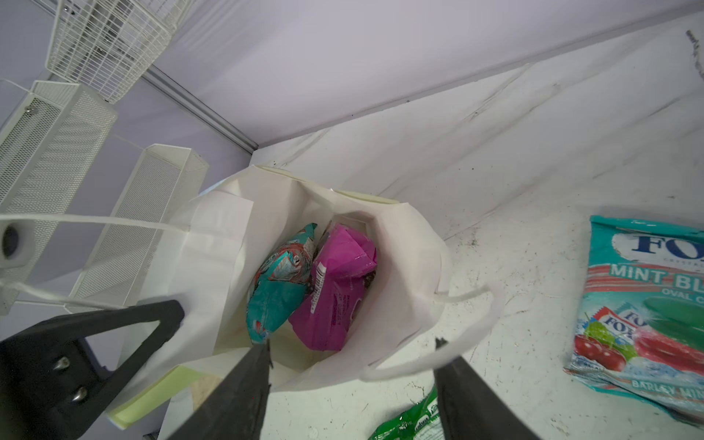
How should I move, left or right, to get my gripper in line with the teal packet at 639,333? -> right
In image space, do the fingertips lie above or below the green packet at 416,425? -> Above.
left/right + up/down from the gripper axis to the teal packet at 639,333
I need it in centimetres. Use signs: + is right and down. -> [24.0, 8.5]
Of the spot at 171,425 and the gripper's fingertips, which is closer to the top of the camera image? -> The gripper's fingertips.
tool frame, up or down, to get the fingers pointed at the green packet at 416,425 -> down
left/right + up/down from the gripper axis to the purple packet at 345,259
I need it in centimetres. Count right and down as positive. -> [-0.3, 6.9]
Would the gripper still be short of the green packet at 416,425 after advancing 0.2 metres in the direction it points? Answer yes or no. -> No.
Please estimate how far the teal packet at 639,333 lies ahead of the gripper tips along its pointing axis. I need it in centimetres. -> 8.0
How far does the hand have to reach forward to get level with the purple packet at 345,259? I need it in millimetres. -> 154
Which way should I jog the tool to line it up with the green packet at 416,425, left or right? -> right
